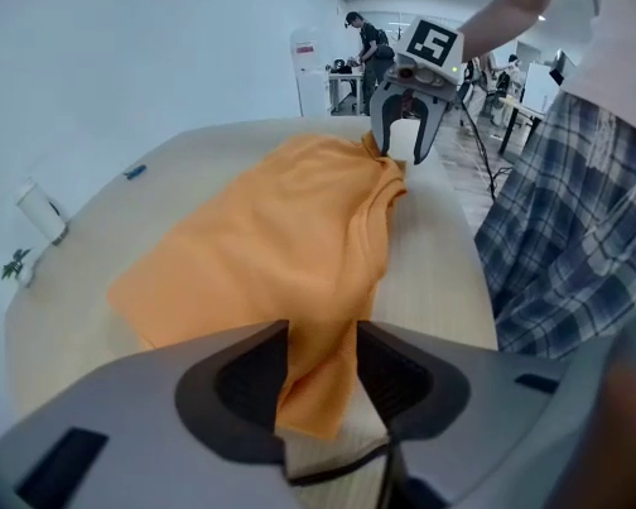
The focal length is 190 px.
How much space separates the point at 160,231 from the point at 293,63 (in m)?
2.23

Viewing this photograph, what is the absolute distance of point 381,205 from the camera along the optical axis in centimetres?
15.6

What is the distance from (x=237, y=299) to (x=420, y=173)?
0.32m

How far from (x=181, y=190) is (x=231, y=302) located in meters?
0.32

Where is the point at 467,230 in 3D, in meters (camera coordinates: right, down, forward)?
(0.179, -0.025, 0.193)

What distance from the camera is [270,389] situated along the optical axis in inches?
3.20

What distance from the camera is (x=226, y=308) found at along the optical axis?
130mm

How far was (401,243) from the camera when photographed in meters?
0.19

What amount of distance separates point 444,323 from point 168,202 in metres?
0.44

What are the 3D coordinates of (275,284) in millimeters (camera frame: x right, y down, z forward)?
(-29, 21, 132)

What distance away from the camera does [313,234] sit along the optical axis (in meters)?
0.15

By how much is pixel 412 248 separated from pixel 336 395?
0.15m

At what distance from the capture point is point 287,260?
14.2 cm

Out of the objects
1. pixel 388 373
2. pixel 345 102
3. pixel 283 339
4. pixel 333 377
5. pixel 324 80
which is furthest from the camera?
pixel 345 102

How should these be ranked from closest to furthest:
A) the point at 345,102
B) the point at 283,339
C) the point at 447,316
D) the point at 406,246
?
1. the point at 283,339
2. the point at 447,316
3. the point at 406,246
4. the point at 345,102

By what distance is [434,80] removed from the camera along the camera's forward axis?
0.16 m

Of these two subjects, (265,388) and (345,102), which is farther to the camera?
(345,102)

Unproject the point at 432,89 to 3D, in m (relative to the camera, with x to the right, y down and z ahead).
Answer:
(0.153, -0.215, 0.174)

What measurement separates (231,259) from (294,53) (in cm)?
232.1

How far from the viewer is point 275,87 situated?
1.26m

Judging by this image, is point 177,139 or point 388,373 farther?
point 177,139

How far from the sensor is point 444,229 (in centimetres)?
19.9
